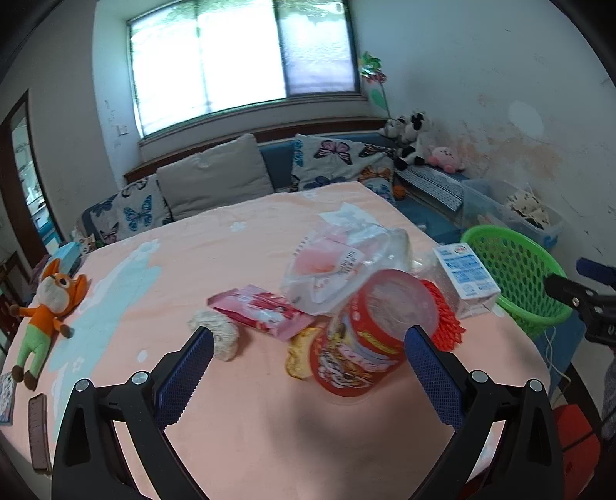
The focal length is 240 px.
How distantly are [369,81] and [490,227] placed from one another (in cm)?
139.1

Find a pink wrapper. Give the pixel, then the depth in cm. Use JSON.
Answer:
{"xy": [266, 312], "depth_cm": 25.0}

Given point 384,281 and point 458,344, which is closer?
point 384,281

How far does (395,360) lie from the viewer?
0.429 feet

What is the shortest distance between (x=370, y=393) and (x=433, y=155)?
1286 millimetres

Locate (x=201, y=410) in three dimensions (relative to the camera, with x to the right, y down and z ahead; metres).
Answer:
(-0.111, 0.155, 0.193)

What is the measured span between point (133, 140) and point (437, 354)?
2.25m

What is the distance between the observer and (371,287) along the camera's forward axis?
139 millimetres

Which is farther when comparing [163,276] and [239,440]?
[163,276]

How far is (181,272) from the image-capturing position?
397mm

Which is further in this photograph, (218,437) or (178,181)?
(178,181)

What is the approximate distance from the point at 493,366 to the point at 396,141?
1.45 meters

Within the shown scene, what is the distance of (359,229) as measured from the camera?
244 millimetres

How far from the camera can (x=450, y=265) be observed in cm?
26.9

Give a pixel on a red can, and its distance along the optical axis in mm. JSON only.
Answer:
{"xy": [366, 339], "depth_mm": 129}

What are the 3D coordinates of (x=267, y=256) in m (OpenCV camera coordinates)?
(-0.070, -0.009, 0.408)

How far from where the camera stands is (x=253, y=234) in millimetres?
476

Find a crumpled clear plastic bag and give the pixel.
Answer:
(339, 265)

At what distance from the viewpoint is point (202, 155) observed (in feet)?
3.57

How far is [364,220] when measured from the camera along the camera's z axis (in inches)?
18.73
